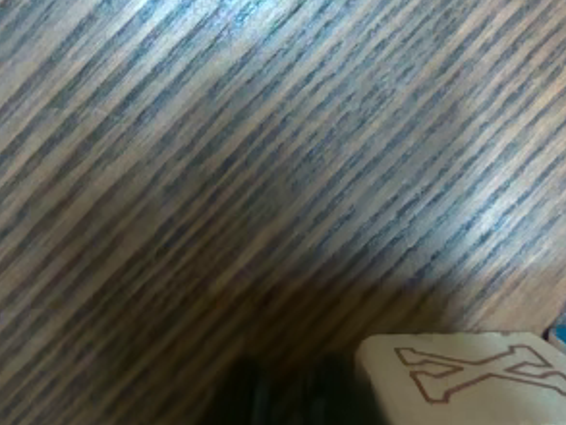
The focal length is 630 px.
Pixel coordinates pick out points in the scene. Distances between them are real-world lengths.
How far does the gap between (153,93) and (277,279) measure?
0.03 metres

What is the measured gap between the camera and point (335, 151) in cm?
9.3

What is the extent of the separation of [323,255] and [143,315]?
0.094ft

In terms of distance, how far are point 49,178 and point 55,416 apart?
0.04m

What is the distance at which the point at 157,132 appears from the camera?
92 mm

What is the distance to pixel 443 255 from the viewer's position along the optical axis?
9.7 cm

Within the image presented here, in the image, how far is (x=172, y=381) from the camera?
9.8cm

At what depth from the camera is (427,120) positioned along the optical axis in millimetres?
93

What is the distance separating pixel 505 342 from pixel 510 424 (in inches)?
0.84

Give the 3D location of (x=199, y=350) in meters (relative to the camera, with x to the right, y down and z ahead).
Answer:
(-0.013, 0.021, 0.097)

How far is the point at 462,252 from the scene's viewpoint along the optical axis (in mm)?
97

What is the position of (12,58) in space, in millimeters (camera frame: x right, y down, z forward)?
(-39, -22, 89)

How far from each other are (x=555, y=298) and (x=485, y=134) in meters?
0.03

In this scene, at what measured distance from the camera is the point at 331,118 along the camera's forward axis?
0.09 m

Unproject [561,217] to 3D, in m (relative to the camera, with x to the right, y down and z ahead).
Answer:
(0.043, 0.001, 0.097)

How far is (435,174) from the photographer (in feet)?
0.31

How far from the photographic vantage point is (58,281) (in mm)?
94

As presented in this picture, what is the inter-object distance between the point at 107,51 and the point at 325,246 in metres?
0.04
